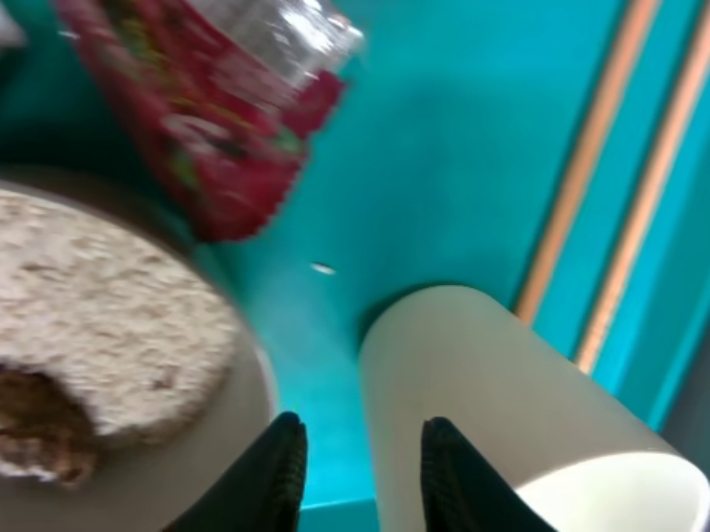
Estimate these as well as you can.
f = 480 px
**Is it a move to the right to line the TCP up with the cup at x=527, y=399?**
Yes

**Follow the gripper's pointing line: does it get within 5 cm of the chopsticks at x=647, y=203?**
No

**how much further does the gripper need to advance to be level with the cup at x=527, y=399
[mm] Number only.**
20

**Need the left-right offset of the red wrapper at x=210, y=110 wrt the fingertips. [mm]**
29 to the left

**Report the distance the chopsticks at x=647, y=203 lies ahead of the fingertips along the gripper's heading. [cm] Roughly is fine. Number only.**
9

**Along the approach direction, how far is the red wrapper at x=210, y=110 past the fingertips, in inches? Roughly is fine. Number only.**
1

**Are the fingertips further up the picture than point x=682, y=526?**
Yes

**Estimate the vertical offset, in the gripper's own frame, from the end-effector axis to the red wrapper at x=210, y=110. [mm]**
59 up

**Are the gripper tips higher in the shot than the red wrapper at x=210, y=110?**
No

